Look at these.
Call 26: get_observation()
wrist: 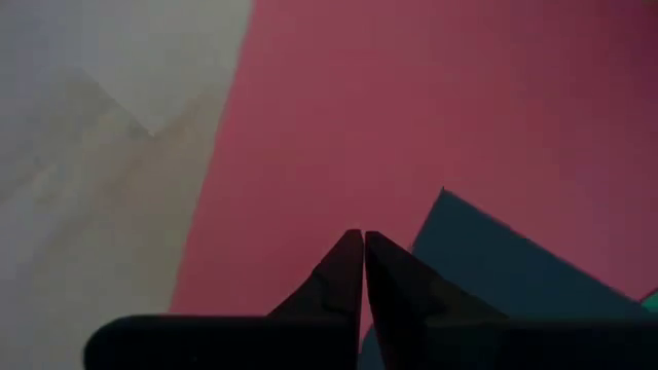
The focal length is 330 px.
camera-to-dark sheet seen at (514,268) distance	0.155 m
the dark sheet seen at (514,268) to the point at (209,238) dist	0.139 m
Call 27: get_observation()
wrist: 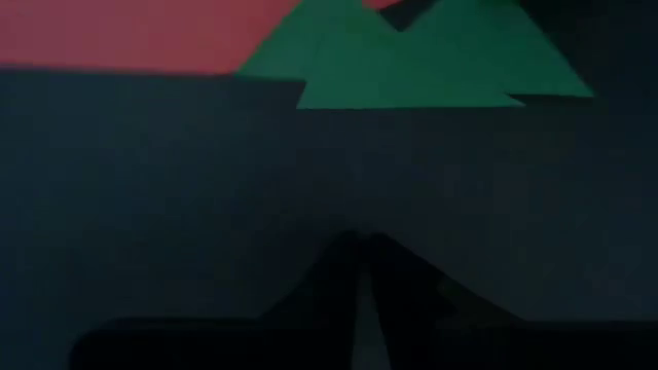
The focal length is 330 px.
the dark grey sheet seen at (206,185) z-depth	0.108 m
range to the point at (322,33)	0.118 m
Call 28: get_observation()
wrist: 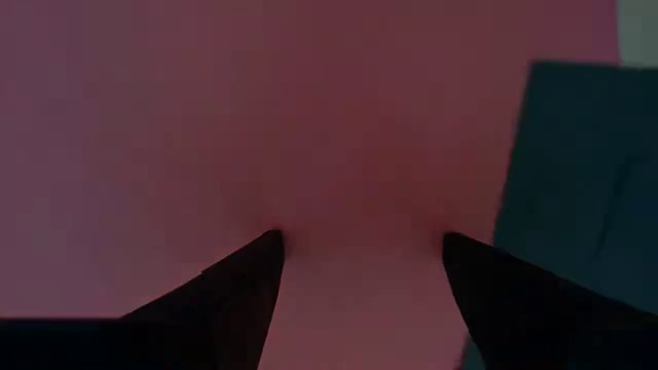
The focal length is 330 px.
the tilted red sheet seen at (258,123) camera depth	0.094 m
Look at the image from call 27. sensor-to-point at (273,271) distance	0.109 m
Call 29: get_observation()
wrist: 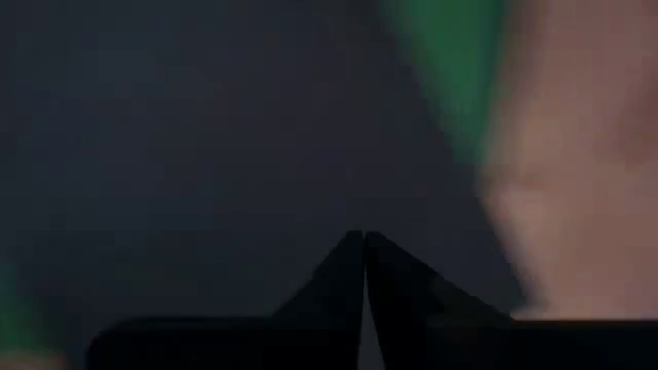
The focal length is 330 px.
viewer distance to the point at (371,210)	0.173 m
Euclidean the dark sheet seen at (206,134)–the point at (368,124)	0.082 m
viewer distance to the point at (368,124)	0.171 m
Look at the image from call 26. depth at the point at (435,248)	0.151 m
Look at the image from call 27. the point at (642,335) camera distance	0.034 m
